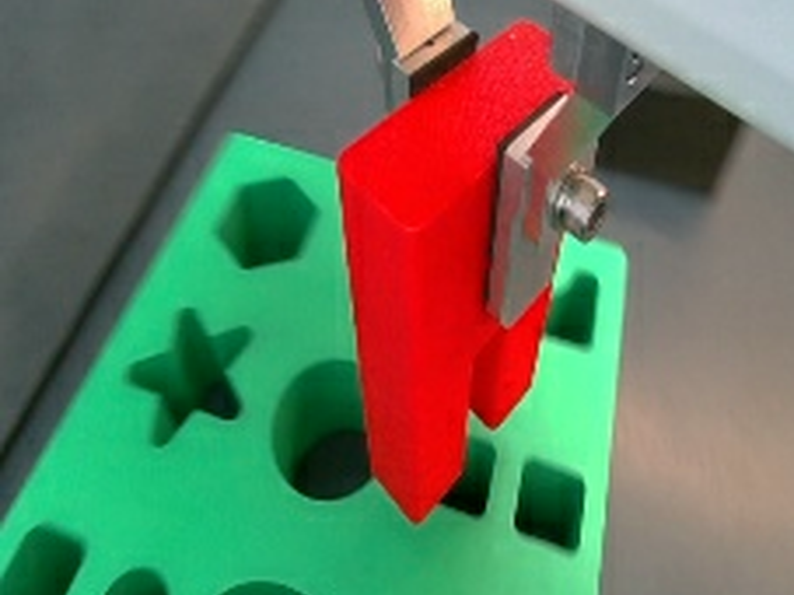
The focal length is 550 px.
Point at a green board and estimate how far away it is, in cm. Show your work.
Location: (183, 516)
Edge pixels: (47, 452), (604, 500)
Size in pixels = √((604 − 47)² + (500 − 452)²) = 559 px
Actual size ≈ 23.4 cm
Distance = focal length × actual size ÷ size in pixels = 550 × 23.4 ÷ 559 = 23.0 cm
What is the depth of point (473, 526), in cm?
22.1
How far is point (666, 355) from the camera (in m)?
0.322
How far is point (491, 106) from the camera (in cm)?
13.1
